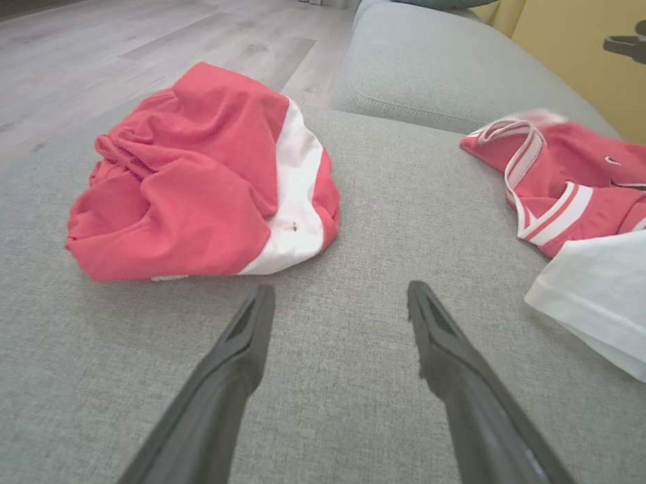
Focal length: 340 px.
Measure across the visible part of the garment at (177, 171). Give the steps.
Real span: about 14.7 cm
Edge pixels: (91, 175), (330, 164)
Span in the image = sqrt((330 - 91)^2 + (175 - 164)^2) = 239 px
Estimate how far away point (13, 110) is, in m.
0.986
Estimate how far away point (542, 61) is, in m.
1.043
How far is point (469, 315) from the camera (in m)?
0.195
